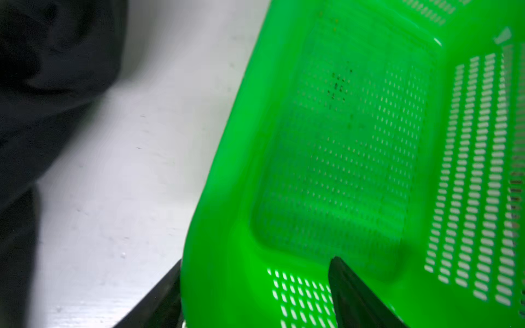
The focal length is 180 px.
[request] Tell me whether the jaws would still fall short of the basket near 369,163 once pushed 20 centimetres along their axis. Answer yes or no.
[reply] no
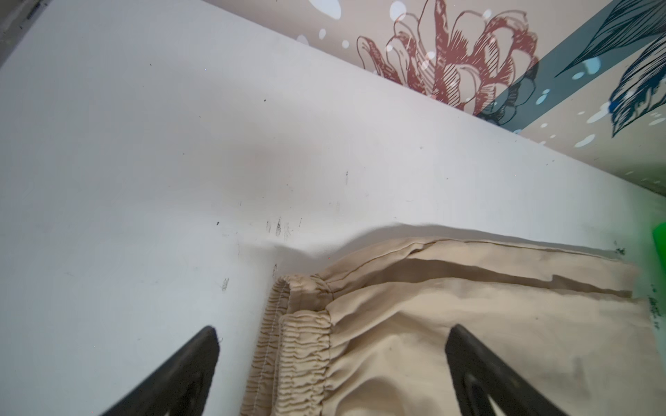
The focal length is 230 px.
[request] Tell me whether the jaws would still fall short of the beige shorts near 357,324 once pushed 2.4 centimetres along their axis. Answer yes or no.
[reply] yes
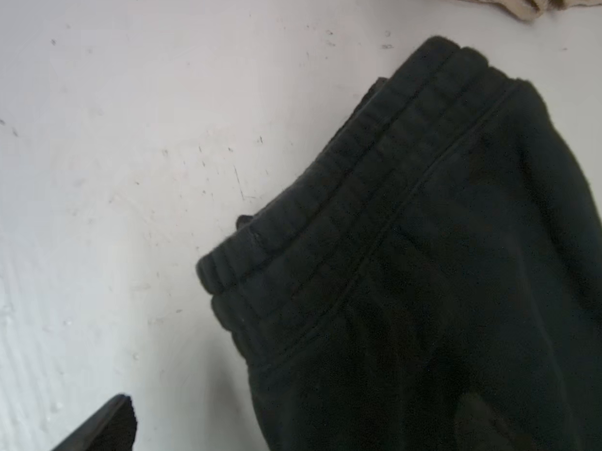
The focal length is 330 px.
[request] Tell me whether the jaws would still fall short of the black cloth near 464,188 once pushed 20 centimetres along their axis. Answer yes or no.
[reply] no
